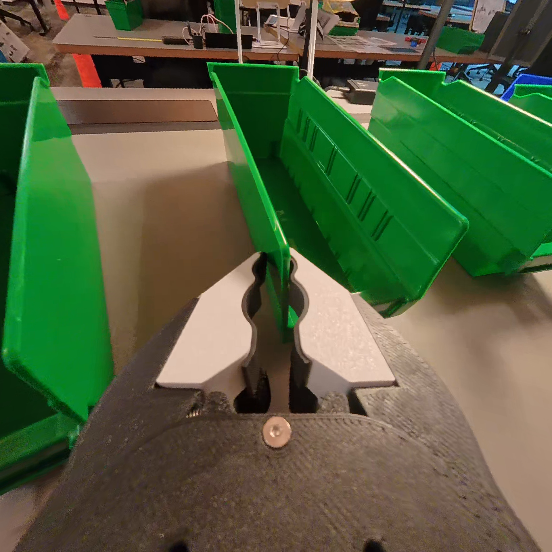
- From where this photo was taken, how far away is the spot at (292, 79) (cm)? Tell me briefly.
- Estimated at 27.4 cm.
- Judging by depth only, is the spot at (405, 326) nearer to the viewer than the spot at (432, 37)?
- yes
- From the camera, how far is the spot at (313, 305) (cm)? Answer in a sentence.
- I'd say 9.0 cm.
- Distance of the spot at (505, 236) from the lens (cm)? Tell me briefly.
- Estimated at 20.0 cm.
